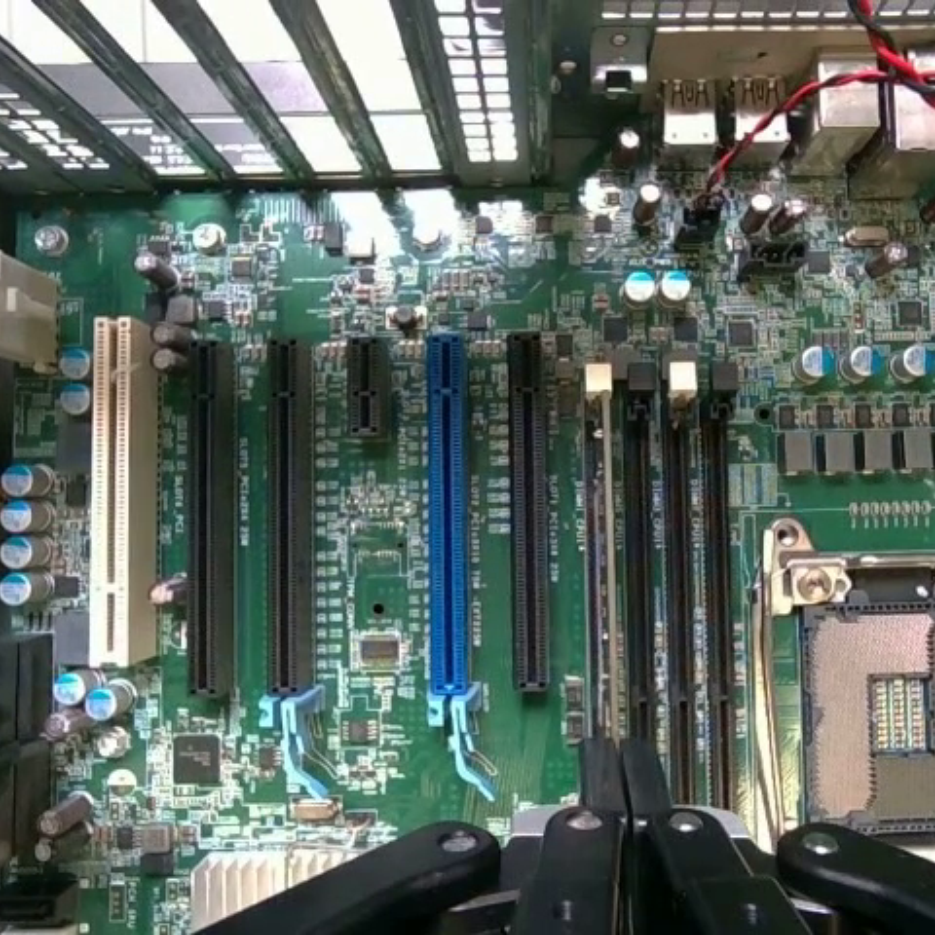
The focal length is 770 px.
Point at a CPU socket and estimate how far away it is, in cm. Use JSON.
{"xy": [902, 704], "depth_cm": 19.9}
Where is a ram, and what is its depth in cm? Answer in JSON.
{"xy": [600, 565], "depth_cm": 20.1}
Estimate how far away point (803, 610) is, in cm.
20.0
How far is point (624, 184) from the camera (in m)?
0.209
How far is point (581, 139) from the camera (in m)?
0.208
